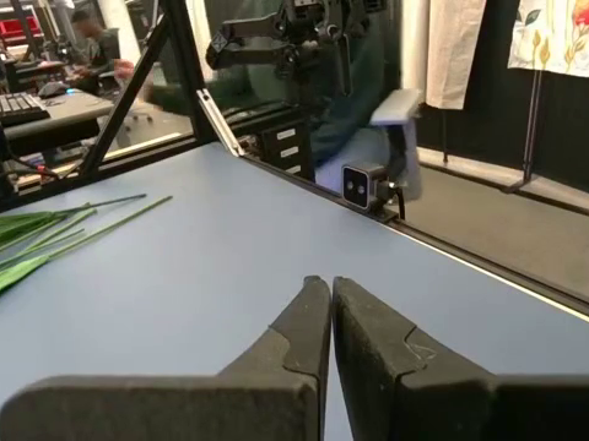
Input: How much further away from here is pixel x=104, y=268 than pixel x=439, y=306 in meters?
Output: Roughly 0.122 meters.
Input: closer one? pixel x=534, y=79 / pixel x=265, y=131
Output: Pixel x=265, y=131, it seems.
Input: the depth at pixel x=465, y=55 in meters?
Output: It's roughly 1.735 meters from the lens.
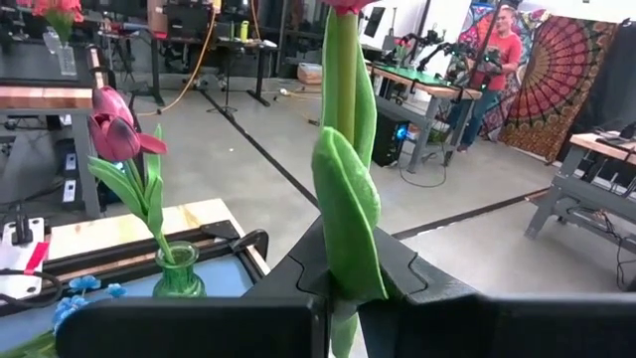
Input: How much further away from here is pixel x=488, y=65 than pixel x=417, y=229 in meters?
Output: Roughly 1.001 meters.
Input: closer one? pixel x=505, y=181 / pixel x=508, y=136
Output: Pixel x=505, y=181, it seems.
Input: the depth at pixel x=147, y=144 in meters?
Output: It's roughly 0.298 meters from the lens.
